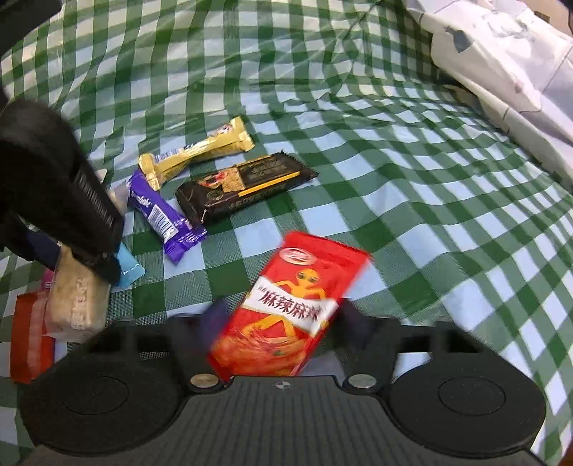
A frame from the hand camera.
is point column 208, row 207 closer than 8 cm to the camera no
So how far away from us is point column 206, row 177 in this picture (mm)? 214 mm
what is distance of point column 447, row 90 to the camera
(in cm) 48.0 cm
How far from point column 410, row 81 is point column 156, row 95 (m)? 0.506 m
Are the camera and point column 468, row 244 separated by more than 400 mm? no
